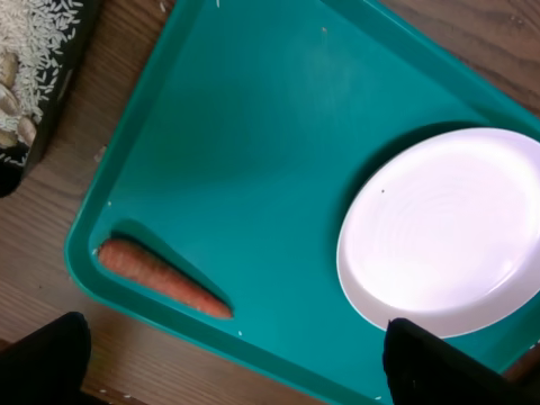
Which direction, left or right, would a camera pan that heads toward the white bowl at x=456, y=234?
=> right
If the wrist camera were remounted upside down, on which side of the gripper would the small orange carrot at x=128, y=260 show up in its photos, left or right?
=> right
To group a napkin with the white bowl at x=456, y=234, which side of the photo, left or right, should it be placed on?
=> right
